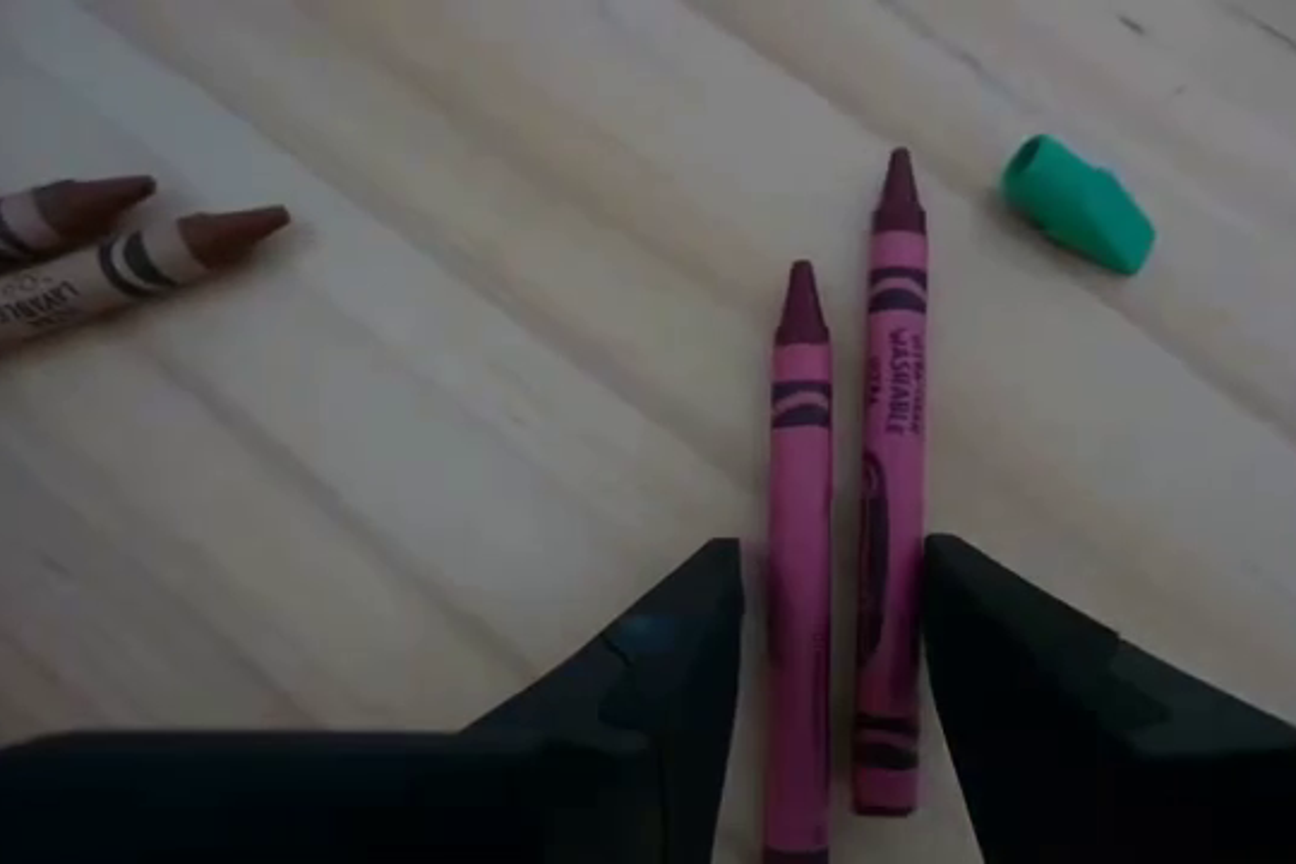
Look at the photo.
1. Measure the magenta crayon @ column 802, row 346 to the long maroon-purple crayon @ column 898, row 253, straight line. (Unit: m) Number only.
0.02
2. Can u tell how long the long maroon-purple crayon @ column 898, row 253 is
(Unit: m) Number only.
0.09
3. Can you tell how far the magenta crayon @ column 802, row 346 is from the camera, in m? Number only.
0.10
